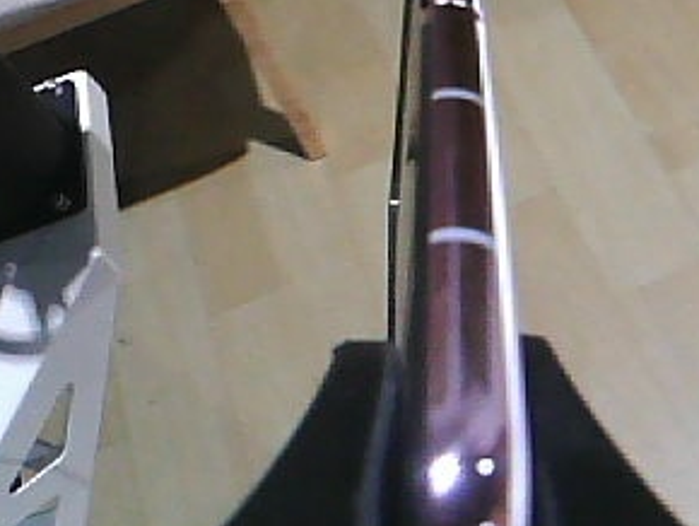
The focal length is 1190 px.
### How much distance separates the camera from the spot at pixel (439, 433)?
0.09 metres

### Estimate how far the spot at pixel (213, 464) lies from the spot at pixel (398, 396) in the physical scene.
1.28 metres

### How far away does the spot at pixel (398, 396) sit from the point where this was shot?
0.10 metres

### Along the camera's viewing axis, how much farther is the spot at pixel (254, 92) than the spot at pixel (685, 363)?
0.36 metres

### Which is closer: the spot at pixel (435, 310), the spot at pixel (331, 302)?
the spot at pixel (435, 310)

